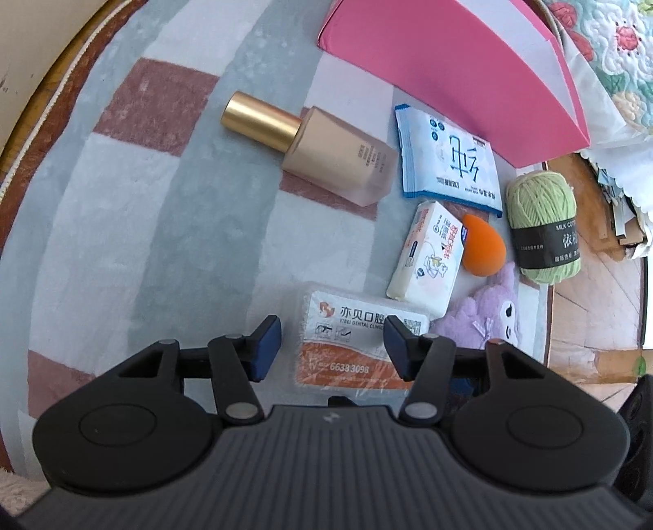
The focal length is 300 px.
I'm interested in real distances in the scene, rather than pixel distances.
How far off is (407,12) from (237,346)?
8.86 inches

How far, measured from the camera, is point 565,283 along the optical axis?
365 millimetres

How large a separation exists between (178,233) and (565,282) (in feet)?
1.628

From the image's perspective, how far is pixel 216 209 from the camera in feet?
0.540

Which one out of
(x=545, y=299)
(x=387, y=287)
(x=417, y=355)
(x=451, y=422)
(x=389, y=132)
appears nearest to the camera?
(x=451, y=422)

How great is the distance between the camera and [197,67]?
0.545 ft

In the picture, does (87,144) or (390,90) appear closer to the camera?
(87,144)

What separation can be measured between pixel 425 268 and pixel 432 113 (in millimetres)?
156

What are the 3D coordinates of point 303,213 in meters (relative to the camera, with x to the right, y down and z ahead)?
(-0.016, -0.025, 0.187)

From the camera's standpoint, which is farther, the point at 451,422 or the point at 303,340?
the point at 303,340

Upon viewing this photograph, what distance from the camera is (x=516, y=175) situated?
1.024 feet

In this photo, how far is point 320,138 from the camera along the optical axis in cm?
16.2

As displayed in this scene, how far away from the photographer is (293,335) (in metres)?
0.172

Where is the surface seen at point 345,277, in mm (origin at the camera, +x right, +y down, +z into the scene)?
(10, 15, 194)

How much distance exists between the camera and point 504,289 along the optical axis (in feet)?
0.729

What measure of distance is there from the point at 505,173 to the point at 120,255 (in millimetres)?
364

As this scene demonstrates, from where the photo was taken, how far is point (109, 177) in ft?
0.452
